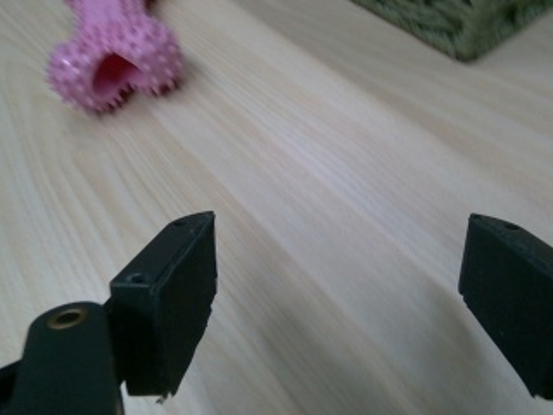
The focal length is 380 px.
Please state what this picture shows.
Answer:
The picture shows a pink spiked toy and part of a green textile item on a light wood-grain surface, with black gripper fingers in the foreground.
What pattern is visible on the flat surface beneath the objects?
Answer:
The surface has a pale, streaked wood-grain pattern.
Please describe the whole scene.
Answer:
Two black gripper fingers extend into the lower part of the view above a light surface with a wood-like appearance. A pink, knobbly toy with an opening at its end lies at the upper left, partly cut off by the edge of the frame. At the upper right, the corner of a green, shaggy textile item is visible.
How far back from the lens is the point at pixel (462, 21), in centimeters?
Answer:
14.6 cm
